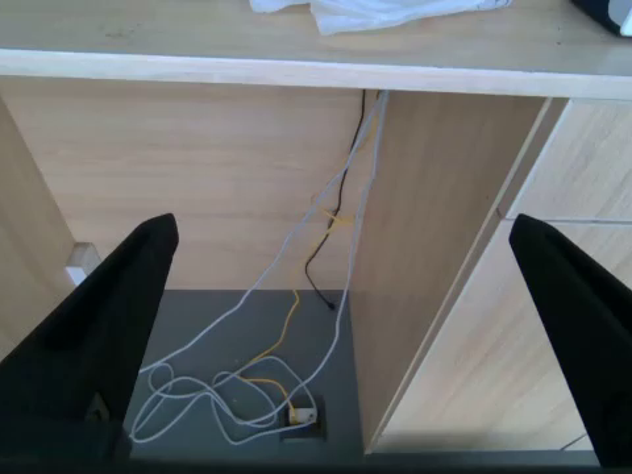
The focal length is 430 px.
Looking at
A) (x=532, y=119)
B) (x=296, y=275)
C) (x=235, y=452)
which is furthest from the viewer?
(x=296, y=275)

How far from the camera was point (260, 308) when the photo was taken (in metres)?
1.30

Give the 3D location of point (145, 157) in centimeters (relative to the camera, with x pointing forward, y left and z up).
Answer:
(98.1, 37.2, 17.4)

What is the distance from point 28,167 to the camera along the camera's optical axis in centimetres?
95.8

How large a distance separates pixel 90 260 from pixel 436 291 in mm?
945

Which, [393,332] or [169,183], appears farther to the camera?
[169,183]

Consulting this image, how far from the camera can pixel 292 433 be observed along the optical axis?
108.6cm

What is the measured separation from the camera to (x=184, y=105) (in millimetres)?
894

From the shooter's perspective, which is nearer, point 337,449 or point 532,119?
point 532,119

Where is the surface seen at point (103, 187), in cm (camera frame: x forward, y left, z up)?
(104.3, 49.5, 11.5)

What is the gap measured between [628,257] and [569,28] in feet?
0.81

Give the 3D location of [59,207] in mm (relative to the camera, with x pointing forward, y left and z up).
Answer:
(1083, 620, 72)

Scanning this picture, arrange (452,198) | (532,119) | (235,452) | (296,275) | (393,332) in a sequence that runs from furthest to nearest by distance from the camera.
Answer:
(296,275), (235,452), (393,332), (452,198), (532,119)

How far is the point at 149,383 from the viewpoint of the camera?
115.2 centimetres

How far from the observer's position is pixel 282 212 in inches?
43.69

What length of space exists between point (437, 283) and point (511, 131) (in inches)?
9.64

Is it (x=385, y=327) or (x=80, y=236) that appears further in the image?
(x=80, y=236)

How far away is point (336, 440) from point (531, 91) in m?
0.98

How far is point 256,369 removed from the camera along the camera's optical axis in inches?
46.55

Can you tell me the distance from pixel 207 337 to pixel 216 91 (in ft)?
2.22

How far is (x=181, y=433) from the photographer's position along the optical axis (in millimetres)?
1085

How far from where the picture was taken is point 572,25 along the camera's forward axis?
378 millimetres

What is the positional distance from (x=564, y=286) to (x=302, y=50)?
0.838 feet
